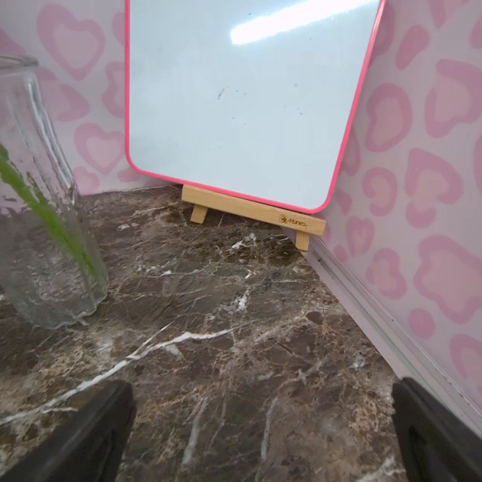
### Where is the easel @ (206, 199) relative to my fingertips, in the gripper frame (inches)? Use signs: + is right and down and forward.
-2.8, 1.0, 10.9

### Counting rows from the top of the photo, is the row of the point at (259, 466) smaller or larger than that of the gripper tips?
Larger.

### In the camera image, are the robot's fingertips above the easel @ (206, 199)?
No.

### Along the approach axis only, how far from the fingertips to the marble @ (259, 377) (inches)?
3.9

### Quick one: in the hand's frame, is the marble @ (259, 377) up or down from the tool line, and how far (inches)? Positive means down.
4.5

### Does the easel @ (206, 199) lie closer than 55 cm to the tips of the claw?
Yes.

